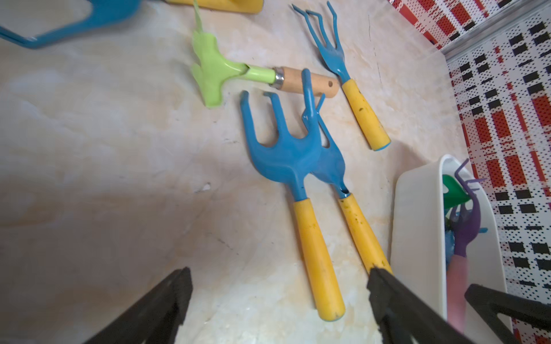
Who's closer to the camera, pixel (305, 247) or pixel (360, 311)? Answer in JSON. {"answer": "pixel (305, 247)"}
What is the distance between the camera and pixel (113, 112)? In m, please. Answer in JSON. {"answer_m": 0.14}
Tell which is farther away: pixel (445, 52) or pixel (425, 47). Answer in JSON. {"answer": "pixel (445, 52)"}
